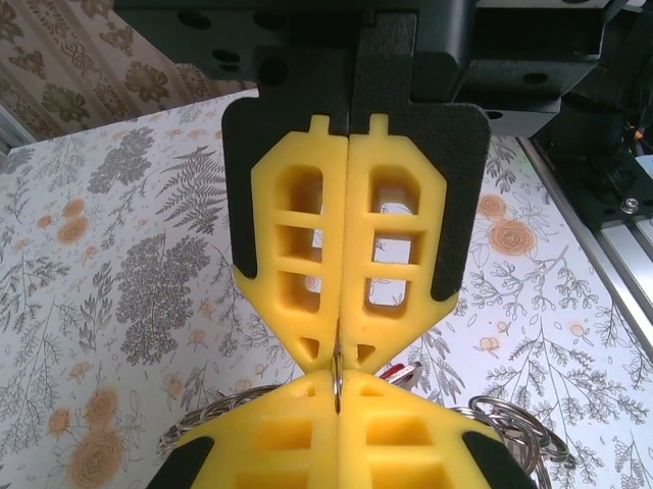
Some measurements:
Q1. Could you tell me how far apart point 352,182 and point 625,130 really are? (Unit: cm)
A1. I'd say 40.5 cm.

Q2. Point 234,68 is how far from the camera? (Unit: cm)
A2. About 10.0 cm from the camera.

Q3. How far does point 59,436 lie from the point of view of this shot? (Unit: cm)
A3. Estimated at 33.5 cm.

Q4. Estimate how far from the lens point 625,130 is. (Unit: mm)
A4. It's 367 mm away.

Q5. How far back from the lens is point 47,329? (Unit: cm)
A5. Depth: 40.4 cm.

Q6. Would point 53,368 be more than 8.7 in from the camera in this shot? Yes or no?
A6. yes

